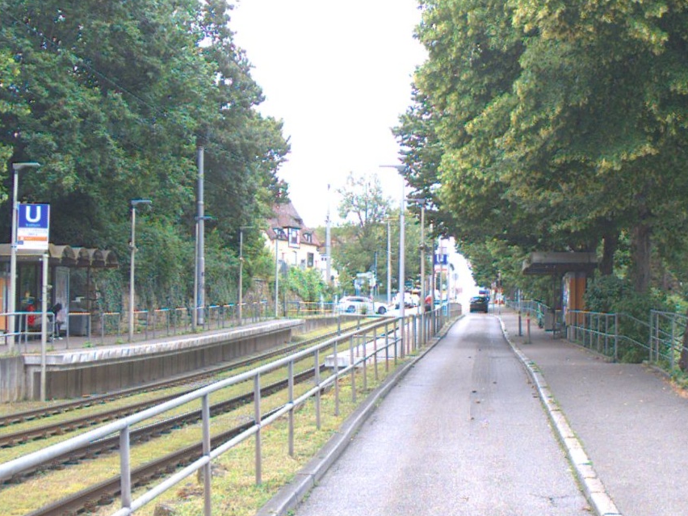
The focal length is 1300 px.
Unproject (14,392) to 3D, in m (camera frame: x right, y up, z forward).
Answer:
(-7.32, -2.85, 28.67)

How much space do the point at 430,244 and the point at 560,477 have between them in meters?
35.6

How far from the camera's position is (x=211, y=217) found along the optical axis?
61588mm

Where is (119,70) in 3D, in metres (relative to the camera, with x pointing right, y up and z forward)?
(-7.19, 5.69, 41.73)

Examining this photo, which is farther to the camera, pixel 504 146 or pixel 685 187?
pixel 685 187

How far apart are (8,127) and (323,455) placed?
30.9 metres

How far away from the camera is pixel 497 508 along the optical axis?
33.7 feet

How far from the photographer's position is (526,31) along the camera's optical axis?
58.1 feet

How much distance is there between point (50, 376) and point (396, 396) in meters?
11.4

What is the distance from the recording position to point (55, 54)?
45.8 m

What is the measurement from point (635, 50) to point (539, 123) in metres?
1.89

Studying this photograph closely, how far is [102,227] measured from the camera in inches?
1859

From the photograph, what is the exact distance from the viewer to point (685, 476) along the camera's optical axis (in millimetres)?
11327

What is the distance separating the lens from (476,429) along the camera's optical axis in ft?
51.5

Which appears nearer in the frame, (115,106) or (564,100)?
(564,100)

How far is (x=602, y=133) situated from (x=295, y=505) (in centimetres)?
1173

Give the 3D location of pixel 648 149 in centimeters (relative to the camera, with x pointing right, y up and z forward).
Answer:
(446, 151, 1934)

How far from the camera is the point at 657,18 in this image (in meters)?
18.2

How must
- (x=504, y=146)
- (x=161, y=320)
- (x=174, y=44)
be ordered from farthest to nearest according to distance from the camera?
(x=161, y=320) → (x=174, y=44) → (x=504, y=146)

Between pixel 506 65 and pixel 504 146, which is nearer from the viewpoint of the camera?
pixel 504 146

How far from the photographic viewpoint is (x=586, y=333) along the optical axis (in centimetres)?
4133

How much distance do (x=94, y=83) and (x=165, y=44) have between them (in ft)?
9.35

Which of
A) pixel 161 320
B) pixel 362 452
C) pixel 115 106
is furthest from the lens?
pixel 161 320
